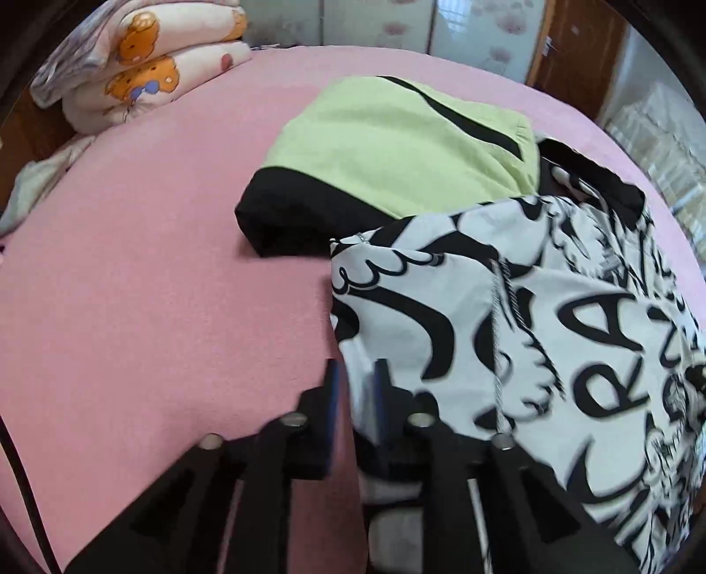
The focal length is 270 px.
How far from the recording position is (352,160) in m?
0.185

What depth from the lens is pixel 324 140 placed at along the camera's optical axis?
0.193 metres

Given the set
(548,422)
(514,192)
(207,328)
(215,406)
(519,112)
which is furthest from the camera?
(519,112)

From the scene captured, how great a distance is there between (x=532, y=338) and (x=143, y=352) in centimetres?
24.0

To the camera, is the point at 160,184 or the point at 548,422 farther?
the point at 160,184

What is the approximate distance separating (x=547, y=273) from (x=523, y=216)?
4.6 cm

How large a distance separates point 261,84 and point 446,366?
642 mm

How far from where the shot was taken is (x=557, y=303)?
13.6cm

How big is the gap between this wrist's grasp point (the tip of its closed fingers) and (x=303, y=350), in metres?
0.032

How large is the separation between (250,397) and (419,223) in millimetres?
137

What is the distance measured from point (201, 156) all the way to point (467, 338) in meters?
0.341

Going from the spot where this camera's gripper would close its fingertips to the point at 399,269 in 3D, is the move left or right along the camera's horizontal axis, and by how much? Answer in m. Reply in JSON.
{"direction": "right", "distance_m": 0.024}

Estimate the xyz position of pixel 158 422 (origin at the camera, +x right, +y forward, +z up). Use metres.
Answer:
(-0.115, 0.117, -0.073)

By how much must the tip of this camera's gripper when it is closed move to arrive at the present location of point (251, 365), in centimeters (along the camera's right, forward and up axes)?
(-5.6, 1.0, -0.2)

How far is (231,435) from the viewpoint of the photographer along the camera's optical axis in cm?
12.0

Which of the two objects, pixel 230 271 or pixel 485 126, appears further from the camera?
pixel 485 126

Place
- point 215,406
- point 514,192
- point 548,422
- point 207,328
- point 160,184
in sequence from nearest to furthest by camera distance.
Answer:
point 548,422 < point 215,406 < point 207,328 < point 514,192 < point 160,184

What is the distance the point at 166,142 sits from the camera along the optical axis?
11.74 inches

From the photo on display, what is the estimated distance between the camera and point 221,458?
0.190 ft

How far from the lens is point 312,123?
0.678 ft

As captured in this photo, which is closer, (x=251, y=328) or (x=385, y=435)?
(x=385, y=435)

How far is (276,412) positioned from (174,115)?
0.612m

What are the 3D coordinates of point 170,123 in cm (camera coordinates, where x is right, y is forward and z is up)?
(-35.0, 34.8, 33.9)

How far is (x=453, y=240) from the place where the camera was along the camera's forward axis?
14.7 centimetres

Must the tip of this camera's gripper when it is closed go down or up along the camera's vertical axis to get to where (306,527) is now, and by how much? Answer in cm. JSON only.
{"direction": "down", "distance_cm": 7.8}

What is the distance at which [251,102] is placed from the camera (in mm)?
365

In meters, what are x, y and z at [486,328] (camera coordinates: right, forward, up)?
(0.069, 0.128, -0.015)
